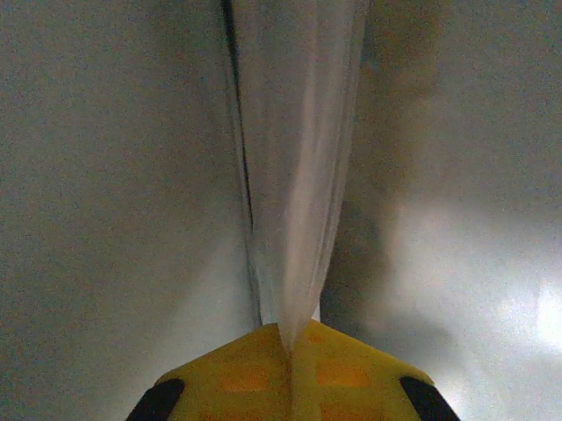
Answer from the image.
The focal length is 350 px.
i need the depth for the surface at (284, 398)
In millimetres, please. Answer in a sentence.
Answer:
The estimated depth of the surface at (284, 398) from the camera is 58 millimetres.
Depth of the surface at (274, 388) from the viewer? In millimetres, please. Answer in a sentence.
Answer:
The surface at (274, 388) has a depth from the camera of 61 millimetres.
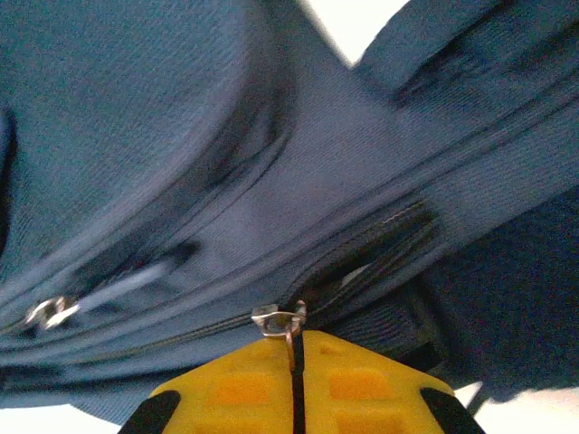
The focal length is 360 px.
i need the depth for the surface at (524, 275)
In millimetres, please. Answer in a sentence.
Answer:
The estimated depth of the surface at (524, 275) from the camera is 93 millimetres.
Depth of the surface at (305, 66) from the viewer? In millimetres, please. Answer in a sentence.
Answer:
The surface at (305, 66) has a depth from the camera of 100 millimetres.
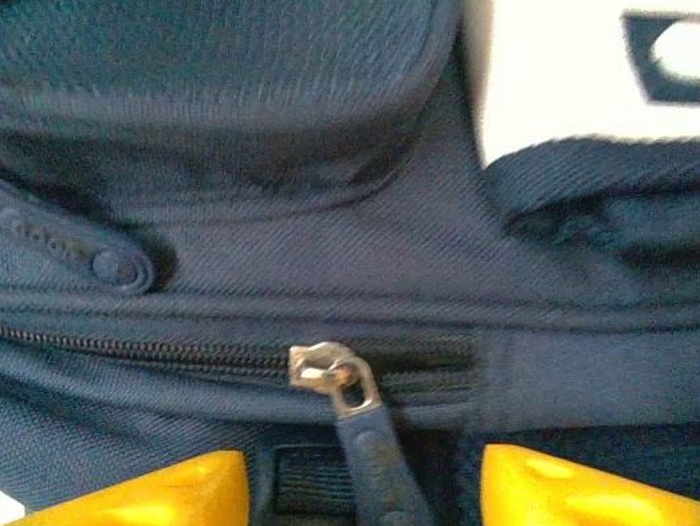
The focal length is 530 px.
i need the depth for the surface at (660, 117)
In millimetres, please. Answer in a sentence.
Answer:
The estimated depth of the surface at (660, 117) from the camera is 98 millimetres.
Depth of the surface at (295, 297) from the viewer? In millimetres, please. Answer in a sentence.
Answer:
The surface at (295, 297) has a depth from the camera of 98 millimetres.
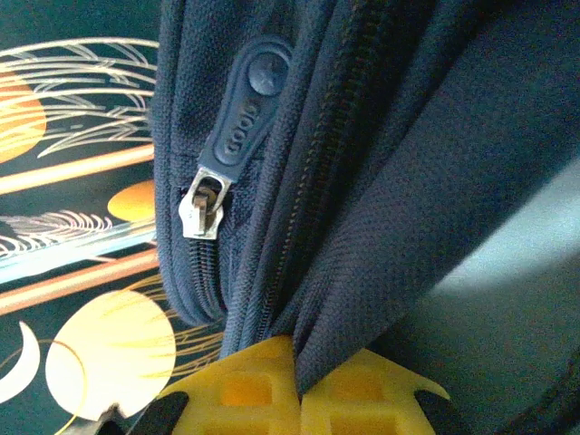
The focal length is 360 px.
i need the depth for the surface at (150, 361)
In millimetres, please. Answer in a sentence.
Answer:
The estimated depth of the surface at (150, 361) from the camera is 745 millimetres.
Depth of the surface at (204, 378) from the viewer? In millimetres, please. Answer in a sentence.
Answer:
The surface at (204, 378) has a depth from the camera of 68 millimetres.
